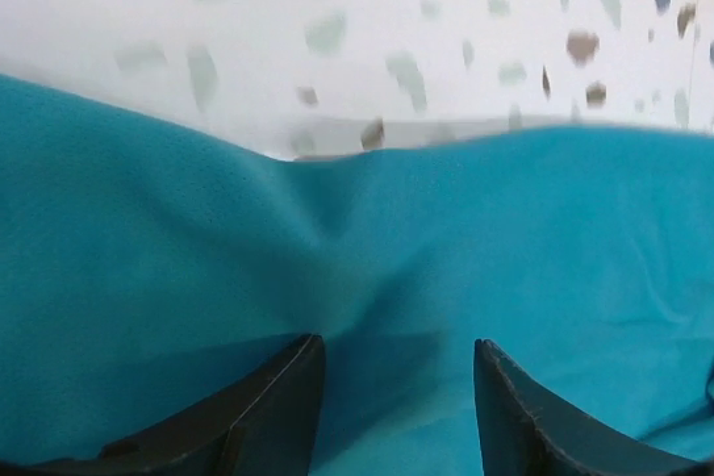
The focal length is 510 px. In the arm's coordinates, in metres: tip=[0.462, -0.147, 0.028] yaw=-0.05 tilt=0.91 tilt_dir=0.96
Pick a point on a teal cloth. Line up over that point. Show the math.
Teal cloth: pixel (648, 270)
Where the gripper would land: (377, 341)
Gap right in the image ≈ 0.150 m
Gap up in the image ≈ 0.012 m
Image right, in the arm's axes = (cos(yaw), sin(yaw)) = (cos(-0.05), sin(-0.05)) = (0.999, -0.050)
Image up, in the arm's axes = (-sin(yaw), cos(yaw)) = (0.050, 0.999)
Move = gap right × image right + gap up × image up = 0.150 × (0.999, -0.050) + 0.012 × (0.050, 0.999) = (0.150, 0.004) m
Target = tip + move = (0.462, -0.147) + (0.150, 0.004) = (0.612, -0.143) m
Length of the move = √(0.150² + 0.004²) = 0.150 m
Lined up before moving (within 0.02 m)? 0.150 ≥ 0.02, so no
